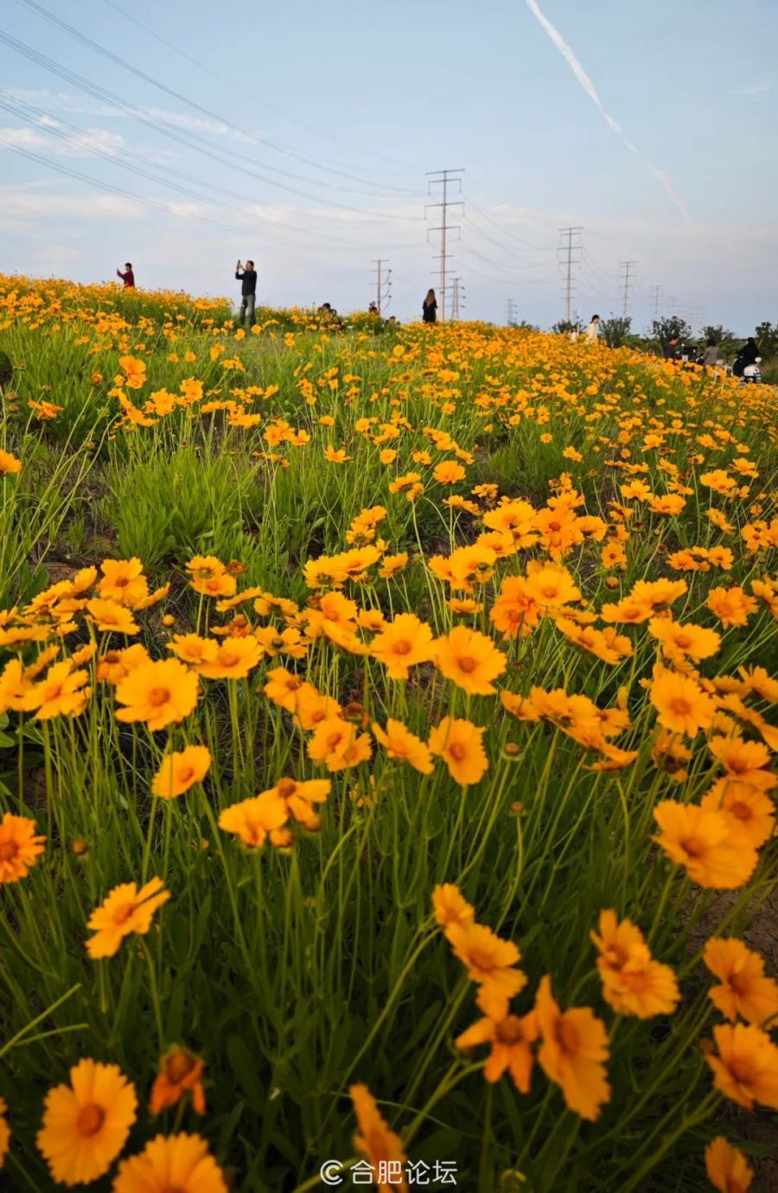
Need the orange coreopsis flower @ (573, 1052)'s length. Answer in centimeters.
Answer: About 5.3 centimetres.
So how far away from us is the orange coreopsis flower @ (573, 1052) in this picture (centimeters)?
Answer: About 28.6 centimetres.
